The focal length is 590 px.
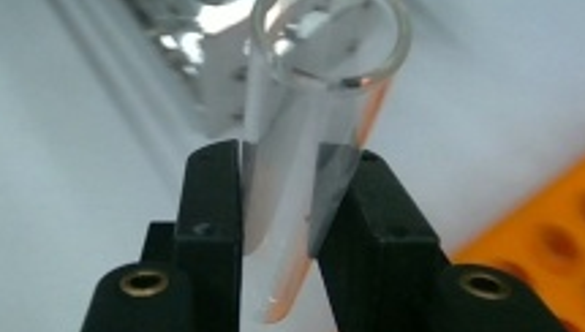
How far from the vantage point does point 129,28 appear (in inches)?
11.47

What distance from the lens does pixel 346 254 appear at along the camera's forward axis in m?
0.084

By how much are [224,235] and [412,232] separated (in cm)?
2.3

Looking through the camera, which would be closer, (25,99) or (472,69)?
(25,99)

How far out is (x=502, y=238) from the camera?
209mm

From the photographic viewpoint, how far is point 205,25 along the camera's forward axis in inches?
8.05

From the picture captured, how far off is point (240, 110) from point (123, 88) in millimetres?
60

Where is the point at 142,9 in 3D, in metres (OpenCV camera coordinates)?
(-0.072, -0.075, 0.276)

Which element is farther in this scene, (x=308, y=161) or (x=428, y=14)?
(x=428, y=14)

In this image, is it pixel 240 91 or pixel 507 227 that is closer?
pixel 507 227

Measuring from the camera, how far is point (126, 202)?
251 mm

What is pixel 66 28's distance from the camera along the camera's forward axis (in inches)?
11.32

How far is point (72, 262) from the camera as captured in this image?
0.237m

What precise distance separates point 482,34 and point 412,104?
6.0cm

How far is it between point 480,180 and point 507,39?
84mm

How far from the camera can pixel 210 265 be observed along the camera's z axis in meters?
0.072

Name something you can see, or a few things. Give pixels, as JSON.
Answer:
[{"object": "clear glass test tube", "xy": [311, 107]}]

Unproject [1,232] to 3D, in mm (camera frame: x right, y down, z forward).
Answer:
(-123, 28, 238)
